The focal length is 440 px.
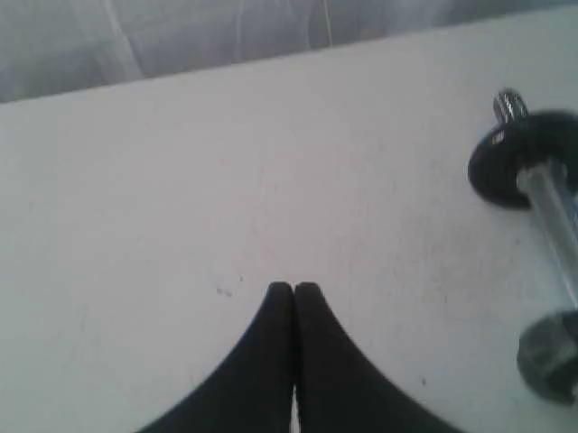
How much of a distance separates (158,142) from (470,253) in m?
0.369

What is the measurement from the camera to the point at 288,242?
35.3cm

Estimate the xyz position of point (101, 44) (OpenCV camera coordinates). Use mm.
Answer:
(-276, -225, 666)

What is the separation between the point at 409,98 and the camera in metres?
0.532

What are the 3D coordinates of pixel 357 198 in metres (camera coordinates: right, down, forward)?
(0.060, 0.002, 0.386)

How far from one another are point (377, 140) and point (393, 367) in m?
0.258

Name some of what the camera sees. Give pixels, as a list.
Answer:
- bar [551,212]

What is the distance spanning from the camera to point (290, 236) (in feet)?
1.174

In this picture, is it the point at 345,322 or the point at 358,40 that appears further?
the point at 358,40

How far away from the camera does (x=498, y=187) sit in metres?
0.334

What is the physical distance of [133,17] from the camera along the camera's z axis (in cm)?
66.0

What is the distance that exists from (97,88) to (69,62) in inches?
2.08

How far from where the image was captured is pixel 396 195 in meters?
0.382

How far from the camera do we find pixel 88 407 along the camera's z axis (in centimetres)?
26.4

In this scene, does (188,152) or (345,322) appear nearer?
(345,322)

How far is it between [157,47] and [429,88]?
1.338 feet

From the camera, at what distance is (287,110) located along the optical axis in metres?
0.553

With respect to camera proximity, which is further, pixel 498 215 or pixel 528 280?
pixel 498 215
